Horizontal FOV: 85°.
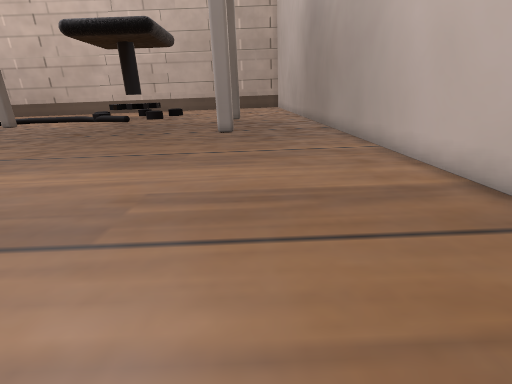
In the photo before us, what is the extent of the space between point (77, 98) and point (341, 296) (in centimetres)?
337.8

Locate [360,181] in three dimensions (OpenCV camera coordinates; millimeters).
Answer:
(134, -14, 361)

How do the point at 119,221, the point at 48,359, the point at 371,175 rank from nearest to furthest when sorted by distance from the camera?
the point at 48,359, the point at 119,221, the point at 371,175

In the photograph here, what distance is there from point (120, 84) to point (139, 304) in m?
3.12

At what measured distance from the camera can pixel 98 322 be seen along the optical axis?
0.14 m

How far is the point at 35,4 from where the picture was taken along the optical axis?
2.55 metres

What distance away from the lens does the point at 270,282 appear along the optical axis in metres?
0.17

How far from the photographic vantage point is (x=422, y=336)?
13.0 cm

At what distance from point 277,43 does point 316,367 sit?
2969 mm

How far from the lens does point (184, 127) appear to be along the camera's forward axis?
1143 millimetres

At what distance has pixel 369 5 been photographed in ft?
2.02

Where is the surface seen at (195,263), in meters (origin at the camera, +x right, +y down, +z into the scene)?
(-0.042, 0.050, 0.194)

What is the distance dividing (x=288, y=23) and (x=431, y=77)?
1.76 m

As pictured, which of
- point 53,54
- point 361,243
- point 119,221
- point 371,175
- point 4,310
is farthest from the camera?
point 53,54

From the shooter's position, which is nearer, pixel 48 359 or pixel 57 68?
pixel 48 359

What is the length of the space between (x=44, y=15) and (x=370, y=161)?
3389 mm

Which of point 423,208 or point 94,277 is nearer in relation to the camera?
point 94,277

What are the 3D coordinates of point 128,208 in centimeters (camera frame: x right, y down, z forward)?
(-13.6, 1.8, 29.9)

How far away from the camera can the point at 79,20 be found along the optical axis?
150.6 centimetres

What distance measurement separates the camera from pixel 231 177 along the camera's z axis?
1.315 feet

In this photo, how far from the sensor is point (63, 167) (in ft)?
1.65

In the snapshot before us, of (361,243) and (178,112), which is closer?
(361,243)

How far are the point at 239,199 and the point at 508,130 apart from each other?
29.1 centimetres
